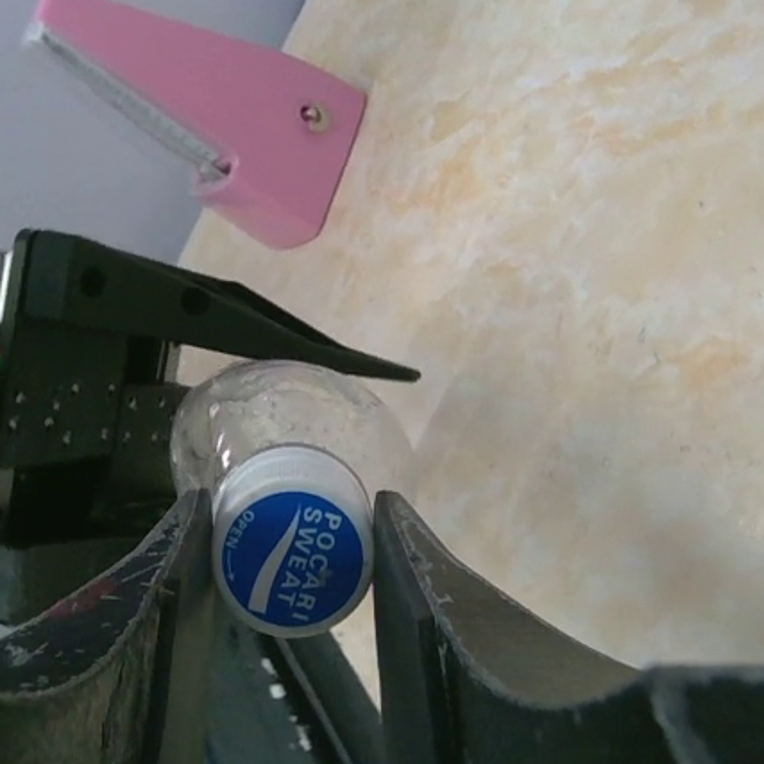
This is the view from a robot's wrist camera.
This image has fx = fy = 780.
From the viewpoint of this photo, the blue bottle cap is 12.4 centimeters away.
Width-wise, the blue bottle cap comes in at 2.5 centimeters.
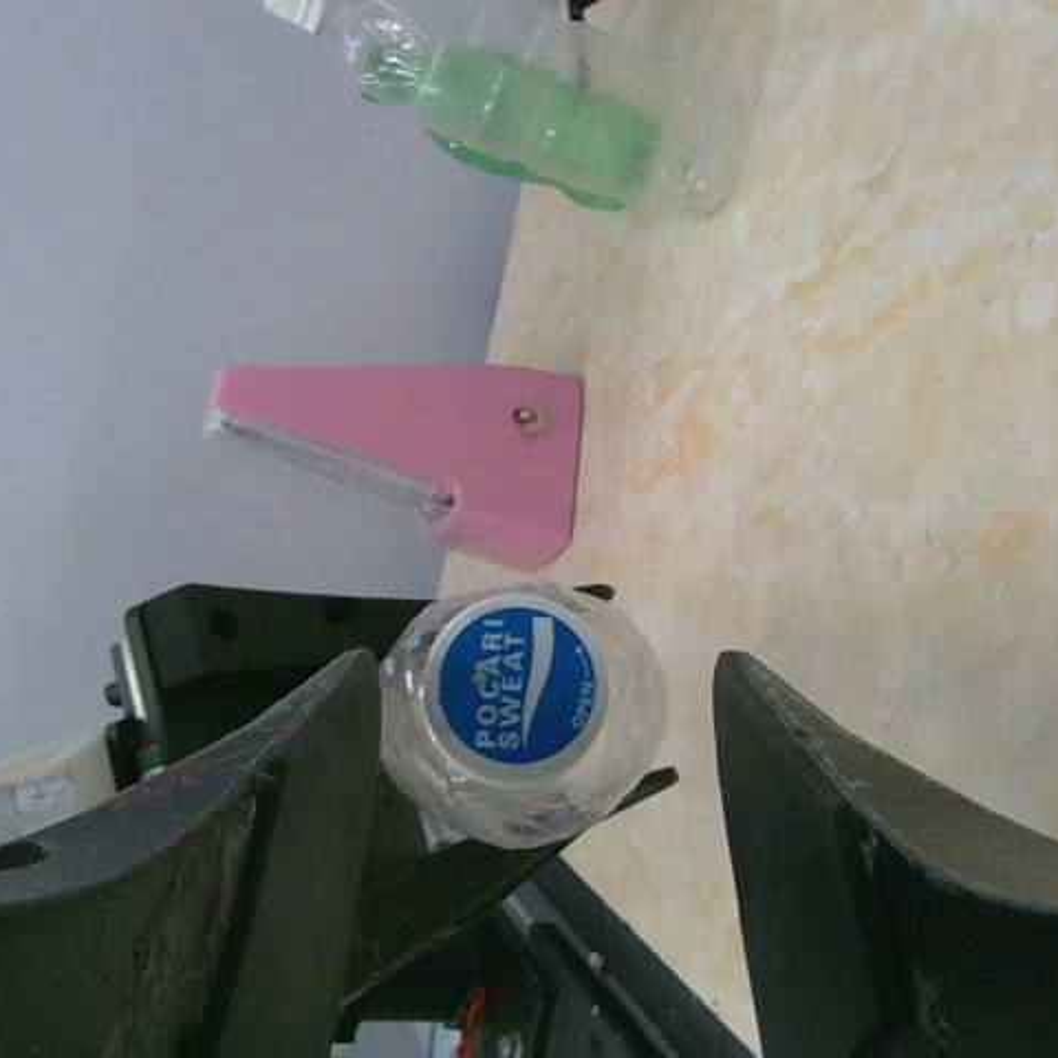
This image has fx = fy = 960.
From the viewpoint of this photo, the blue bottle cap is 14.7 centimeters away.
